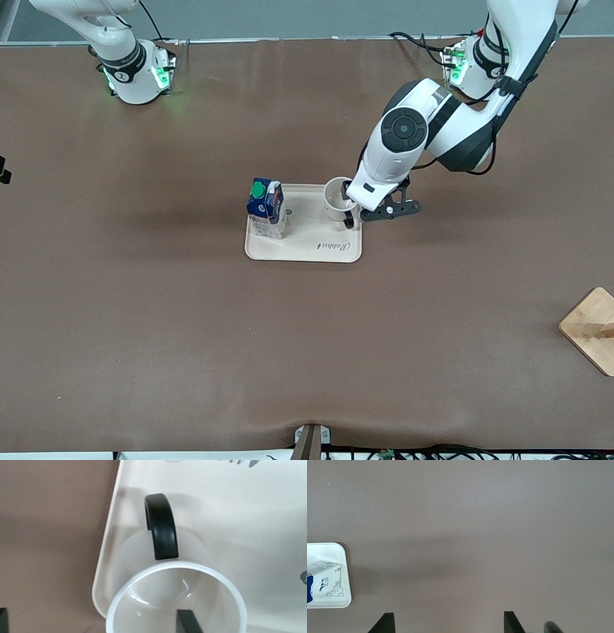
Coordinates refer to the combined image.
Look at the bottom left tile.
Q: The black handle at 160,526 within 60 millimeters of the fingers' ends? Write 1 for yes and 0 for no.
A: 0
